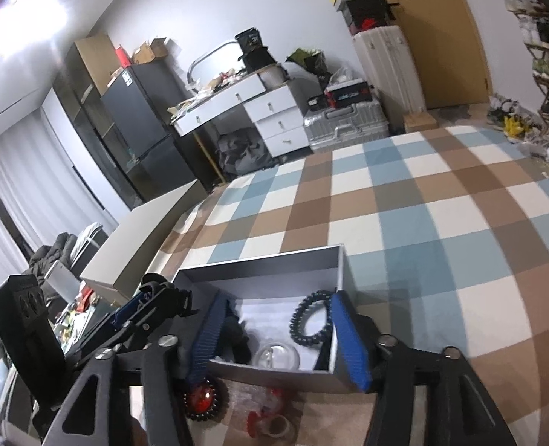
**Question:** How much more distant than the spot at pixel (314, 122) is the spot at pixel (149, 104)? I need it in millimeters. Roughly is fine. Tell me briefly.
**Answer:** Something like 296mm.

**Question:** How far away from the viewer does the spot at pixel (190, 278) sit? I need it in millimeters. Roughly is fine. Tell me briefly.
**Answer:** The spot at pixel (190, 278) sits about 249mm away.

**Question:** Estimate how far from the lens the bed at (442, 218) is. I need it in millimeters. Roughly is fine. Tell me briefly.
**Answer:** Estimated at 211mm.

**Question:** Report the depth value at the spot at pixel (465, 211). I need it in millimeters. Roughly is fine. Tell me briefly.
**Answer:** 198mm from the camera.

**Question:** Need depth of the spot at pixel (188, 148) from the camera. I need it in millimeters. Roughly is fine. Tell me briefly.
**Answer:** Approximately 1851mm.

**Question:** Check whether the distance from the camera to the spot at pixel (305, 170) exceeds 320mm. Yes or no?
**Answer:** yes

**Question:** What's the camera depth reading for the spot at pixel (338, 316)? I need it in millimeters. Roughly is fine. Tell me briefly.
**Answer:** Maybe 102mm.

